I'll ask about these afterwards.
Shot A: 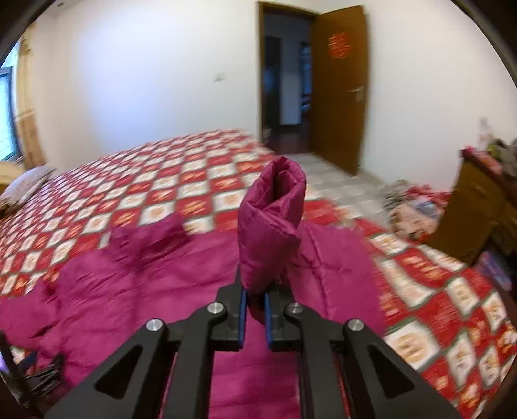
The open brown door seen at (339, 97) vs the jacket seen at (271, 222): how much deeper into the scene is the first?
166.2 centimeters behind.

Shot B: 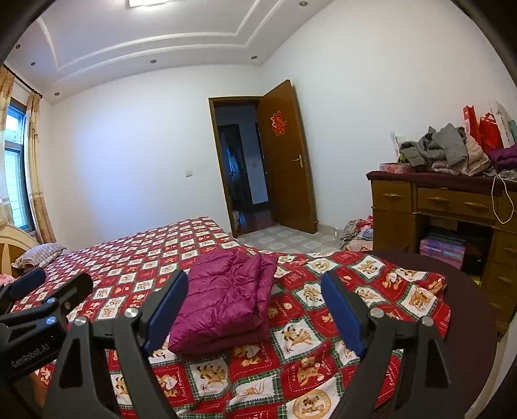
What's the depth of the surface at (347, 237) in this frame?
Looks like 175.3 centimeters.

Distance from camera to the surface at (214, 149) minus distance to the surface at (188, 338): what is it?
by 227.2 centimeters

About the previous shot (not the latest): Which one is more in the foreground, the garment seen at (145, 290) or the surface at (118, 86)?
The garment seen at (145, 290).

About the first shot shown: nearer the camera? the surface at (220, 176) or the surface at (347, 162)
The closer one is the surface at (220, 176).

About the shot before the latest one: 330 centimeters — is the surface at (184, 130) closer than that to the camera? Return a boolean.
True

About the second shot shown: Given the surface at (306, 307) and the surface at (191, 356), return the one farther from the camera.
The surface at (306, 307) is deeper.

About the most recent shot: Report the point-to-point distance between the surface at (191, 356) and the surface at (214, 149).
About 259.7 centimeters apart.

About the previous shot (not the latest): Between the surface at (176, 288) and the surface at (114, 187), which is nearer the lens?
The closer one is the surface at (176, 288).

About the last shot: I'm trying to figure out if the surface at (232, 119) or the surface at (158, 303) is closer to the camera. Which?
That's the surface at (158, 303).

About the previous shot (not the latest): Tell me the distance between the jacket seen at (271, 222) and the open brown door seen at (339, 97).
That's roughly 236.0 centimeters.

